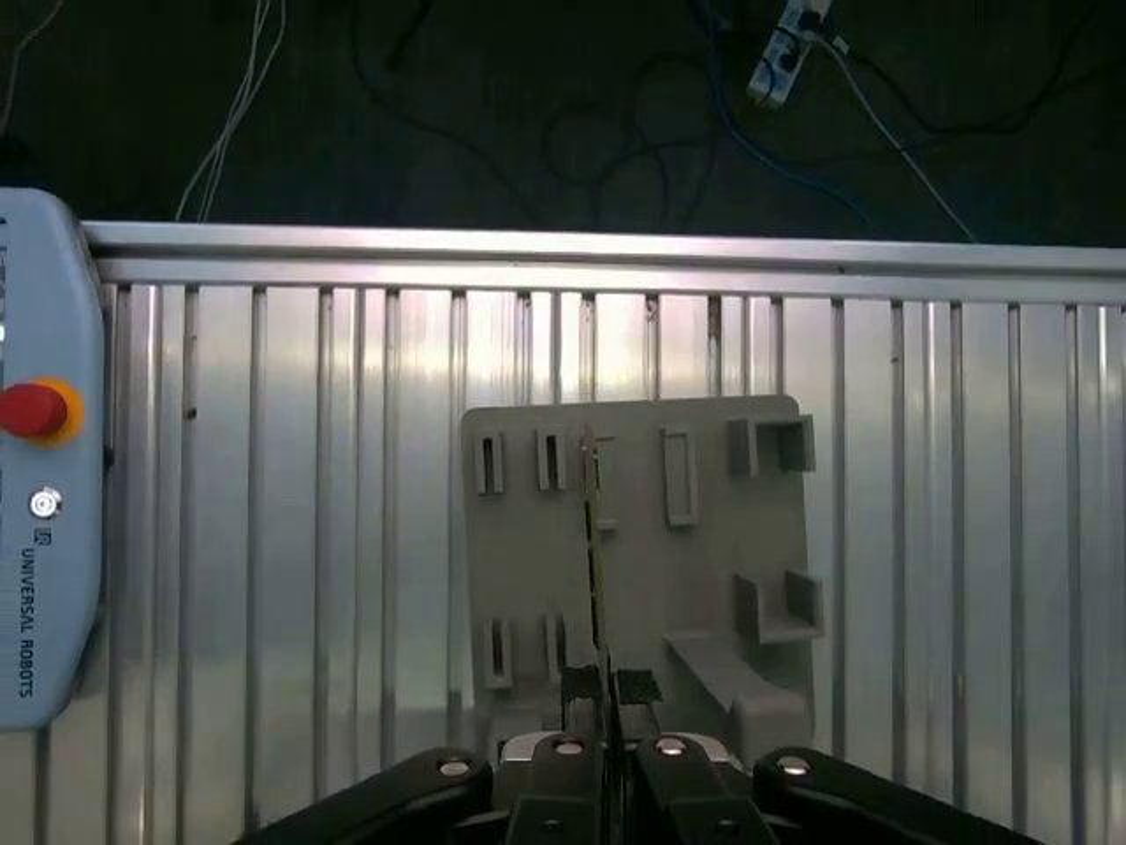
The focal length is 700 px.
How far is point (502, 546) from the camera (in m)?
0.414
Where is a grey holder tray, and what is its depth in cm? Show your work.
Position in the image: (713, 602)
Edges: (470, 591), (807, 576)
Size in the image = sqrt((807 - 470)^2 + (591 - 576)^2) = 337 px
Actual size ≈ 19.7 cm
Depth = focal length * actual size / size in the image = 700 * 19.7 / 337 = 40.9 cm
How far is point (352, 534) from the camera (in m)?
0.416
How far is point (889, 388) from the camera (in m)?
0.441
